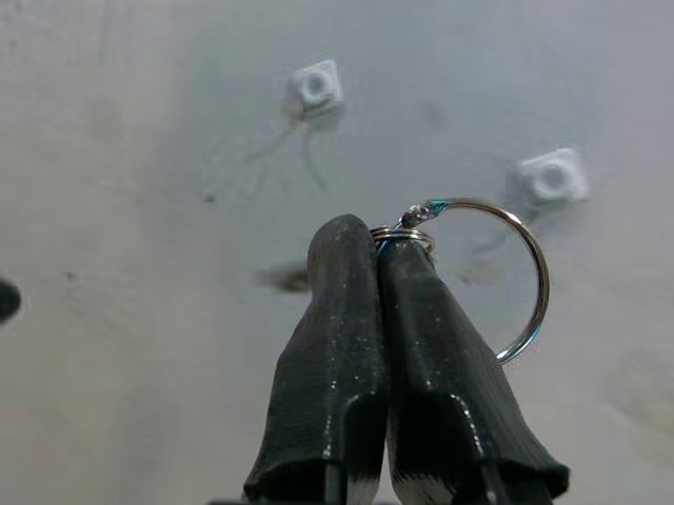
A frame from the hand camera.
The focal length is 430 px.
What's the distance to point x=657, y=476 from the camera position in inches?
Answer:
The photo places point x=657, y=476 at a depth of 13.1 inches.
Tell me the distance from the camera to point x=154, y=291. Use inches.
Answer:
From the look of it, point x=154, y=291 is 19.9 inches from the camera.
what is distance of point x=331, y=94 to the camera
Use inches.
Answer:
Measured from the camera, point x=331, y=94 is 15.7 inches away.
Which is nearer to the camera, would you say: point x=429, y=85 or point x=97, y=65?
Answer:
Looking at point x=429, y=85 and point x=97, y=65, the camera sits closer to point x=429, y=85.
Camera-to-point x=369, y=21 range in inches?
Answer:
The estimated depth of point x=369, y=21 from the camera is 14.9 inches.
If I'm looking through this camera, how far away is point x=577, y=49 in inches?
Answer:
The camera sees point x=577, y=49 at a depth of 12.7 inches.
